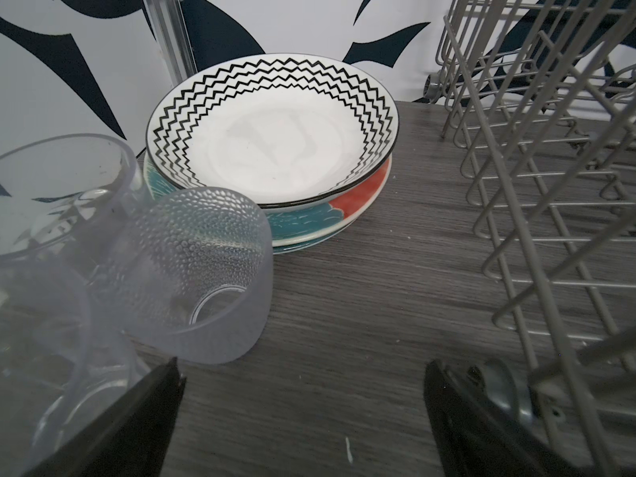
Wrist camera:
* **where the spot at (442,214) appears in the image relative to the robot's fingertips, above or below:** above
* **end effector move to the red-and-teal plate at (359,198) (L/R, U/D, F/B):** 1.7 inches to the right, 0.9 inches up and 4.2 inches forward
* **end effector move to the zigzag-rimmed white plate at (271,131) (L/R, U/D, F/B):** 1.0 inches to the left, 2.0 inches up and 8.6 inches forward
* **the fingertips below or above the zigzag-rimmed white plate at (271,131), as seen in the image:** below
